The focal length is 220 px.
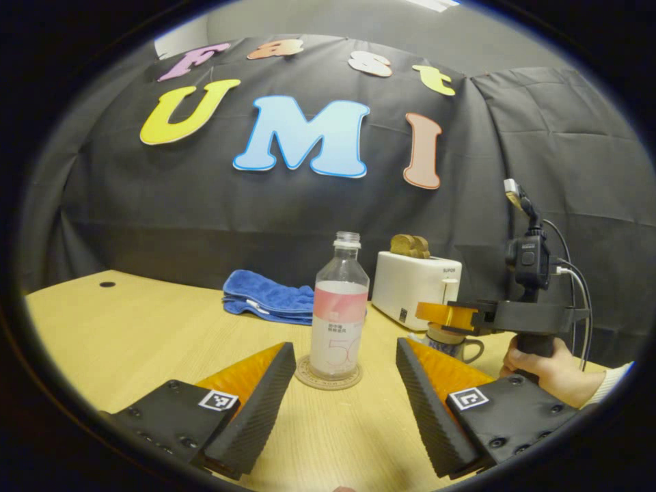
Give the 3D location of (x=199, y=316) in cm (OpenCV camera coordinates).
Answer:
(-29.4, 17.6, 41.1)

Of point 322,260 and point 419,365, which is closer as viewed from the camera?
point 419,365

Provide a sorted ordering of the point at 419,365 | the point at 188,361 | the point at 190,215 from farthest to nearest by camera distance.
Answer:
the point at 190,215 → the point at 188,361 → the point at 419,365

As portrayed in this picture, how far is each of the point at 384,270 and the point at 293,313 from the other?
25.7cm

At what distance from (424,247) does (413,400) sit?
44.3 centimetres

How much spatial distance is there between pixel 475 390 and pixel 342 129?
2.291 ft

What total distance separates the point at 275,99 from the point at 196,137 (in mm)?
300

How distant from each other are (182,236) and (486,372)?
0.816m

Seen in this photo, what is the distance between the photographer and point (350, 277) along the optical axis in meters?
0.234

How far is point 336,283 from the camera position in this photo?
23.0cm

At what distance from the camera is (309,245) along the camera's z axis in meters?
0.571

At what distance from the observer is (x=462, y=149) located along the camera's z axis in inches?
24.42

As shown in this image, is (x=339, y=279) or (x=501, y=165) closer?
(x=339, y=279)

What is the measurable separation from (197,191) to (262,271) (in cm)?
34.0

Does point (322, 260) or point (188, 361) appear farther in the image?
point (322, 260)

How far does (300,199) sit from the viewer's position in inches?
22.38

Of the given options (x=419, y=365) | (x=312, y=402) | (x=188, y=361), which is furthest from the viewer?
(x=188, y=361)

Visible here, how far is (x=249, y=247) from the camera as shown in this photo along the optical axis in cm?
56.4

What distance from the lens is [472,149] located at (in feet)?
2.033

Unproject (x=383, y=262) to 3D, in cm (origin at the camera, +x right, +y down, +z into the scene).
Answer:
(14.2, 4.7, 54.9)

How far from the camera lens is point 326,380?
238 mm

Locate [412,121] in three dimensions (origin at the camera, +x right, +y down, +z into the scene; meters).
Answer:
(0.283, -0.493, 0.602)

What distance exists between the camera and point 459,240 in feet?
2.049
